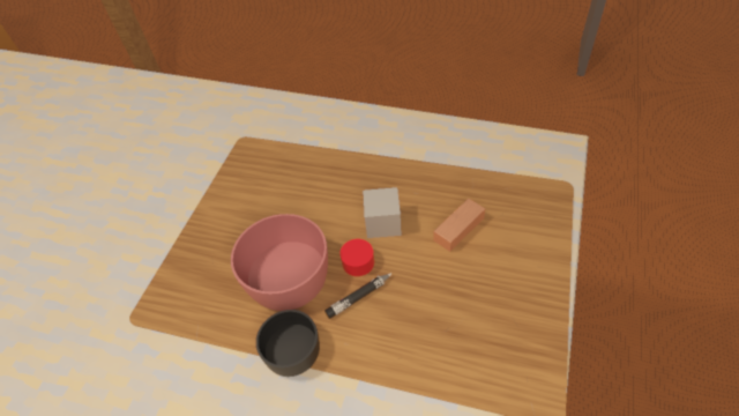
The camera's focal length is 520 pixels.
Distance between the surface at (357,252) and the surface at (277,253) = 10.2 cm
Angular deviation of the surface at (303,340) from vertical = 90°
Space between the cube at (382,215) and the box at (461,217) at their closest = 4.0 cm
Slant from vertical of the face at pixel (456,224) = 89°
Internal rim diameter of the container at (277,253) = 10.3 cm
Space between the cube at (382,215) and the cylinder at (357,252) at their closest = 1.8 cm
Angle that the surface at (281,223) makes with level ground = 86°
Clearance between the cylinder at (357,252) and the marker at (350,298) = 1.4 cm
